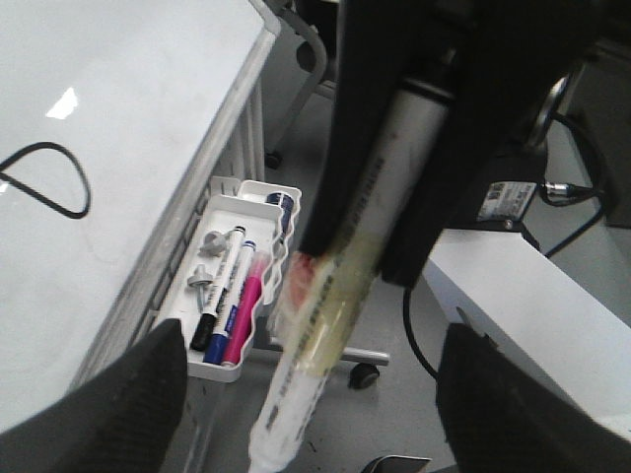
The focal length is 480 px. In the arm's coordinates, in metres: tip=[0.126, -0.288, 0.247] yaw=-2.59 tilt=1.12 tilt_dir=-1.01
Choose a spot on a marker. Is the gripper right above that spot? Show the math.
Marker: pixel (320, 356)
Spot straight below the gripper: (312, 416)
Offset right in the picture ≈ 0.002 m
Offset up in the picture ≈ 0.011 m
Picture right, in the arm's axes = (cos(yaw), sin(yaw)) = (cos(-2.59), sin(-2.59)) = (-0.852, -0.524)
Picture up, in the arm's axes = (-sin(yaw), cos(yaw)) = (0.524, -0.852)
Move = offset right · picture right + offset up · picture up = 0.002 · (-0.852, -0.524) + 0.011 · (0.524, -0.852) = (0.004, -0.010) m
New position = tip + move = (0.126, -0.288) + (0.004, -0.010) = (0.130, -0.298) m
Distance to move = √(0.004² + (-0.010)²) = 0.011 m
Lined up (within 0.02 m)? 0.011 < 0.02, so yes
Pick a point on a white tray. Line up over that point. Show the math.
White tray: pixel (225, 371)
Spot straight below the gripper: (312, 416)
Offset right in the picture ≈ -0.070 m
Offset up in the picture ≈ 0.134 m
Picture right, in the arm's axes = (cos(yaw), sin(yaw)) = (cos(-2.59), sin(-2.59)) = (-0.852, -0.524)
Picture up, in the arm's axes = (-sin(yaw), cos(yaw)) = (0.524, -0.852)
Move = offset right · picture right + offset up · picture up = -0.070 · (-0.852, -0.524) + 0.134 · (0.524, -0.852) = (0.130, -0.077) m
New position = tip + move = (0.126, -0.288) + (0.130, -0.077) = (0.256, -0.365) m
Distance to move = √(0.130² + (-0.077)²) = 0.151 m
Already lined up (within 0.02 m)? 0.151 ≥ 0.02, so no
